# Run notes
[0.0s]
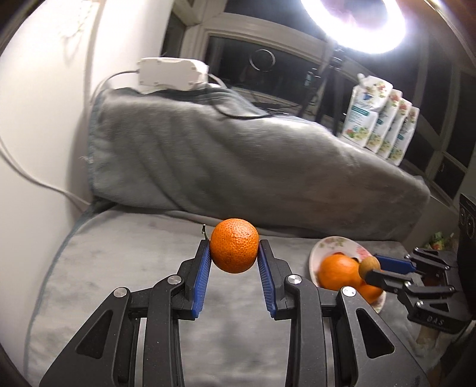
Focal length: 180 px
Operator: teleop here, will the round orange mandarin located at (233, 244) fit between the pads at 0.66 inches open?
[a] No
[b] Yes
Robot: a
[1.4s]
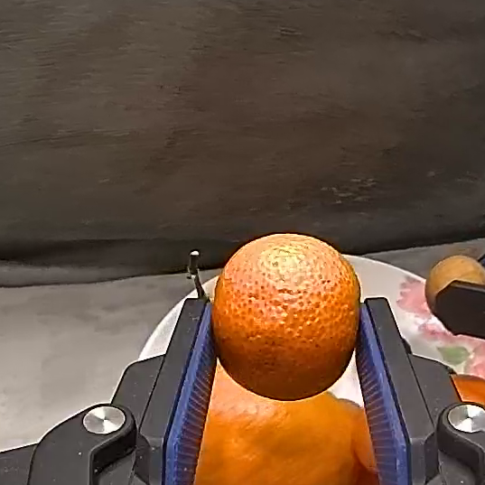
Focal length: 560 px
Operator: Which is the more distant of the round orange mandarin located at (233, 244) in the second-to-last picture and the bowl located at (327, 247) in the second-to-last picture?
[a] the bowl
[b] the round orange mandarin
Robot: a
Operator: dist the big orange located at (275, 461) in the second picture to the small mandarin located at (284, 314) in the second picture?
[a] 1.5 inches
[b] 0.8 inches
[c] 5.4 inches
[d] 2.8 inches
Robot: d
